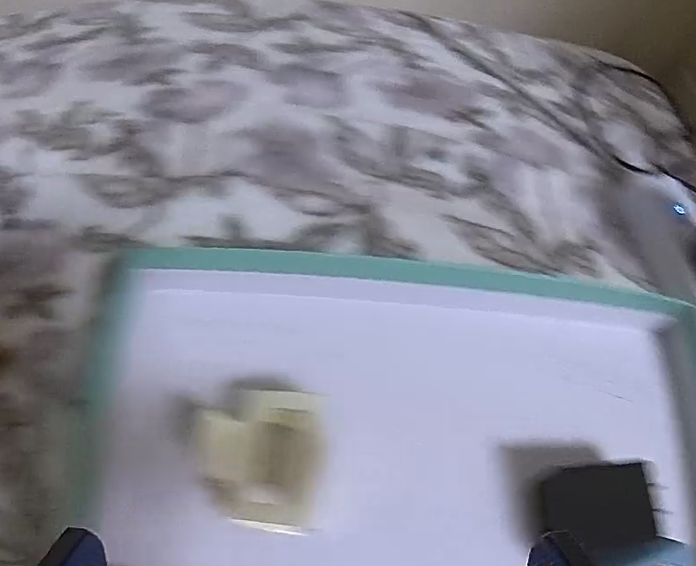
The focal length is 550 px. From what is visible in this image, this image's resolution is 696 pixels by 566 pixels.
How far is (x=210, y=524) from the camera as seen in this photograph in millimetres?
192

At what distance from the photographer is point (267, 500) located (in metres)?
0.176

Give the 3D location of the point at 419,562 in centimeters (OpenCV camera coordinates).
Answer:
(3.0, 11.0, 19.5)

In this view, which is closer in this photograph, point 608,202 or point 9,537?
point 9,537

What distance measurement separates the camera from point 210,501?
0.198 metres

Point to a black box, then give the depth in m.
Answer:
(598, 498), 0.190 m

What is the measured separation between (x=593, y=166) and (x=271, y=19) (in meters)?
0.268

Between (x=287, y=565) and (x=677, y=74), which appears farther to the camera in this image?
(x=677, y=74)

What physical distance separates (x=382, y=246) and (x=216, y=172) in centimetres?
10.2

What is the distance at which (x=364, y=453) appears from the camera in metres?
0.218

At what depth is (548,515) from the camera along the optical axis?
201mm

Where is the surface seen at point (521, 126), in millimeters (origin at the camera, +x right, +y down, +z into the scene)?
(122, -114, 362)

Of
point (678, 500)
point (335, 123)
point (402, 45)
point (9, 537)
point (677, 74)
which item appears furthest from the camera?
point (677, 74)

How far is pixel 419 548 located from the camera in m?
0.198

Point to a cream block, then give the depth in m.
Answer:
[262,455], 0.187 m

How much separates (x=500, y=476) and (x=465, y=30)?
0.374 m

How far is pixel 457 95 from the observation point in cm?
37.0

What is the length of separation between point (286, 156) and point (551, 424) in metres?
0.203

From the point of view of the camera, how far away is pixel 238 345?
23.8cm
